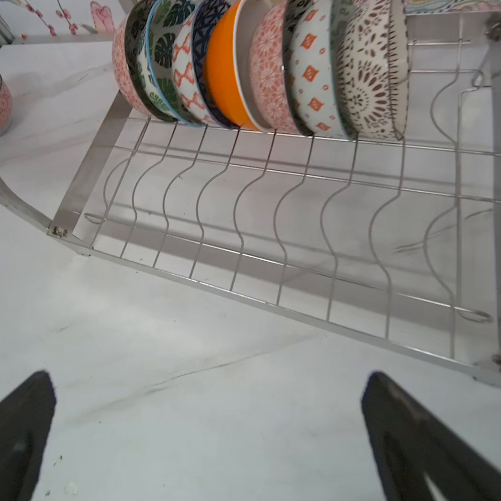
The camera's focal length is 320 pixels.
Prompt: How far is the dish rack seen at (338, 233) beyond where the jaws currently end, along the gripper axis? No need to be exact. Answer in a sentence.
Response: Looking down the gripper's axis, the fingertips are behind the dish rack seen at (338, 233) by 19 centimeters.

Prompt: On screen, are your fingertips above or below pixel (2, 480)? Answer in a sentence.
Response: The fingertips appear above pixel (2, 480) in the picture.

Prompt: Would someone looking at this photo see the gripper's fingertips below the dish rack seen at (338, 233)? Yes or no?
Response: Yes.

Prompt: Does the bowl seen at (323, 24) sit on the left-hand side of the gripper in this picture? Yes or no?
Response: no

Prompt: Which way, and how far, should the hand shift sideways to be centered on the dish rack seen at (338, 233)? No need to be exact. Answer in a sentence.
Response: Centering the tool tip on the dish rack seen at (338, 233) calls for a sideways translation of 13 centimeters right.

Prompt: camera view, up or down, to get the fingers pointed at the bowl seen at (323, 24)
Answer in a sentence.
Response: The gripper, to aim squarely at the bowl seen at (323, 24), must move in the image up.

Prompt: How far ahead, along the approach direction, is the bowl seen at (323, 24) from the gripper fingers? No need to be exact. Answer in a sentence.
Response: Depth-wise, along the approach, the bowl seen at (323, 24) lies in front of the fingers by 20 centimeters.

